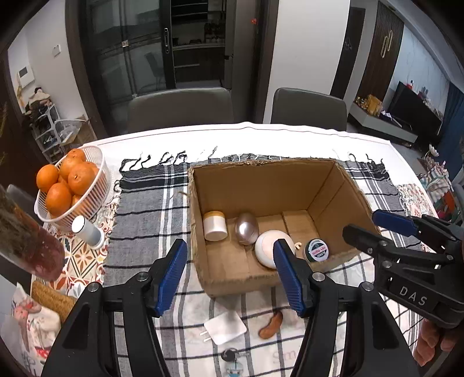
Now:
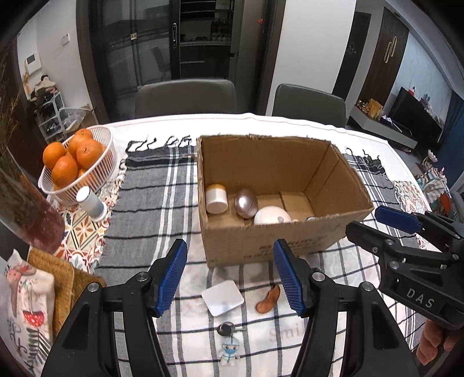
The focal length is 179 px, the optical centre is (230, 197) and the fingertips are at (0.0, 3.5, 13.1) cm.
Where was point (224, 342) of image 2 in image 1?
[228, 367]
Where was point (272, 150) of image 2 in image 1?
[273, 174]
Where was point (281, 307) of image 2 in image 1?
[284, 331]
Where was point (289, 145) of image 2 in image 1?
[290, 167]
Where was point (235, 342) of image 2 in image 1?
[239, 367]
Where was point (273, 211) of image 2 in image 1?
[275, 235]
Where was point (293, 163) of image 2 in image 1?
[296, 184]
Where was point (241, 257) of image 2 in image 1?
[242, 285]
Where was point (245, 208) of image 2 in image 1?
[246, 234]
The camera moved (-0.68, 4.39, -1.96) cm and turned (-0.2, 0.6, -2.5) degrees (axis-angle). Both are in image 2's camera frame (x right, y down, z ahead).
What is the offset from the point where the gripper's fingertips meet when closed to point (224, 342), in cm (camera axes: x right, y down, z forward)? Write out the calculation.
Match in image 1: (228, 367)
Lens distortion: too large to triangulate
Depth by eye ≈ 19.4 cm
Right of the camera ≈ -0.8 cm
Down from the camera ≈ 20.8 cm
Offset = (right, down, depth) - fingertips = (-0.8, 20.8, 19.4) - (0.0, 3.5, 13.1) = (-0.8, 17.3, 6.3) cm
Between the fingers? no
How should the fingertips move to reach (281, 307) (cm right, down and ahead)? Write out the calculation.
Match in image 1: (284, 331)
Lens distortion: too large to triangulate
Depth by eye ≈ 24.5 cm
Right of the camera ≈ 8.5 cm
Down from the camera ≈ 18.3 cm
Offset = (right, down, depth) - fingertips = (8.5, 18.3, 24.5) - (0.0, 3.5, 13.1) = (8.5, 14.8, 11.4) cm
Between the fingers? no
